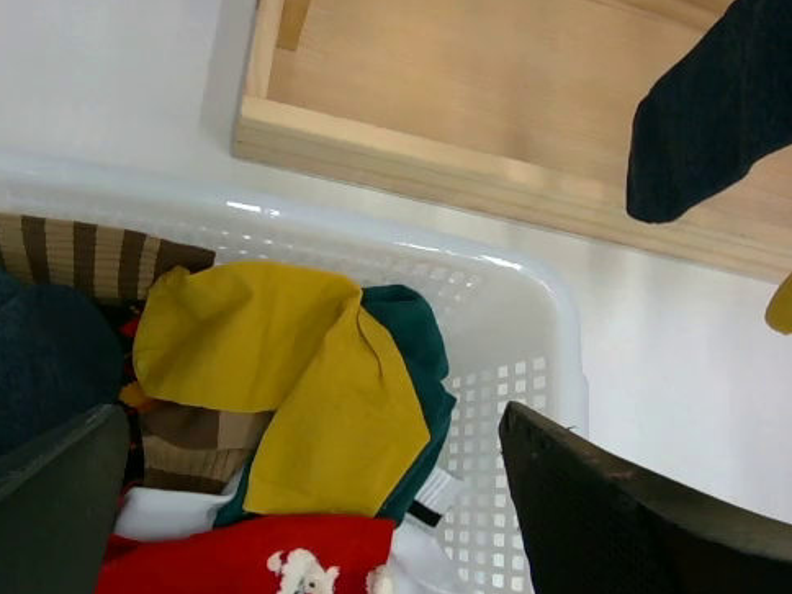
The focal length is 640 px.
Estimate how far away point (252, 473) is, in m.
0.323
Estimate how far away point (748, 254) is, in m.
0.464
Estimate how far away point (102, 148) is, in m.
0.414
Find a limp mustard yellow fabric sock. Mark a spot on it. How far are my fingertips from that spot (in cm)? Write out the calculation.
Where the fingertips would meet: at (307, 420), depth ≈ 14.9 cm
Limp mustard yellow fabric sock: at (252, 336), depth ≈ 32.7 cm
Ahead = object depth - fingertip depth = 32.7 - 14.9 = 17.8 cm
Right of the fingertips ≈ -2.7 cm
Down from the fingertips ≈ -2.0 cm
Total distance = √(ahead² + right² + down²) = √(17.8² + (-2.7)² + (-2.0)²) = 18.1 cm
